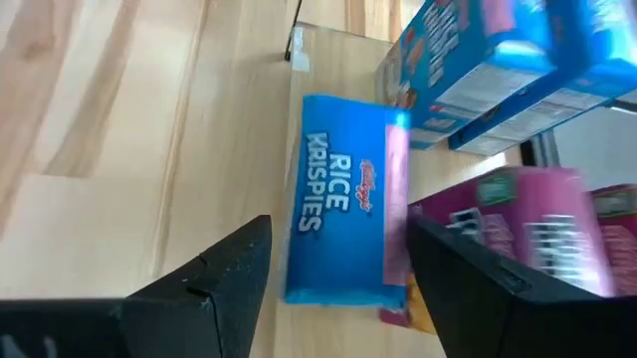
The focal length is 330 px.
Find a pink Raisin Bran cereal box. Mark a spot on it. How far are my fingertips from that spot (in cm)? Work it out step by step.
Where the fingertips would meet: at (347, 231), depth ~ 10.9 cm
Pink Raisin Bran cereal box: at (613, 198), depth ~ 15.4 cm
Forward = object depth - fingertip depth = 15.4 - 10.9 = 4.5 cm
Right of the fingertips ~ 13.2 cm
Down from the fingertips ~ -0.8 cm
Distance = sqrt(forward**2 + right**2 + down**2) = sqrt(4.5**2 + 13.2**2 + (-0.8)**2) = 14.0 cm
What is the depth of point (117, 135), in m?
0.255
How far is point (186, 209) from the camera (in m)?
0.252
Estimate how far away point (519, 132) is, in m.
0.236
